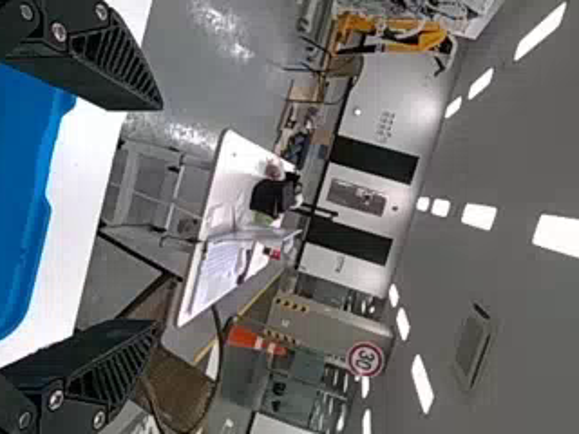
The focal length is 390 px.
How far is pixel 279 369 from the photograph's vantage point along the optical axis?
9754 millimetres

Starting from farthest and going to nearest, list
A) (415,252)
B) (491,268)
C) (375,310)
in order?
(375,310)
(415,252)
(491,268)

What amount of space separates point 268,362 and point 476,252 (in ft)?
21.489

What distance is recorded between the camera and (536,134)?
404.0cm

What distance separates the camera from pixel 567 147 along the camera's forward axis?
10.858ft

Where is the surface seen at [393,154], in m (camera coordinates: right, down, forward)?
(2.595, -1.556, 9.658)

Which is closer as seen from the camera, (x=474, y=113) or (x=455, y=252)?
(x=455, y=252)

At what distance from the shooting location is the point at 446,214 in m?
6.723

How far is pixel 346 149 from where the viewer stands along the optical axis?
32.137ft

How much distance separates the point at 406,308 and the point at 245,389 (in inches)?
168.84

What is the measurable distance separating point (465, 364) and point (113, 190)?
372.6 cm

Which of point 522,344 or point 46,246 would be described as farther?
point 522,344

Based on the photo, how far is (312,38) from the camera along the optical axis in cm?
454.4

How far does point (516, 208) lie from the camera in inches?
156.77

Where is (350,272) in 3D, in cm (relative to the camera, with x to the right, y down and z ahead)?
(152.2, 138.1, 975.6)

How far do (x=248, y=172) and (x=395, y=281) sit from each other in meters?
8.707

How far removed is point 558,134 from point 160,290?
12.360ft

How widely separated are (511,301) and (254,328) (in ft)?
10.007

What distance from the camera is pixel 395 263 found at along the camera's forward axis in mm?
9611

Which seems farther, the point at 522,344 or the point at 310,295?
the point at 310,295

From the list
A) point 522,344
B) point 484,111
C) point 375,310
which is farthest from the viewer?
point 375,310

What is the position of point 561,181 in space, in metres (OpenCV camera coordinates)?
(2.315, -0.300, 3.222)

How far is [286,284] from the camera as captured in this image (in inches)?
380.61
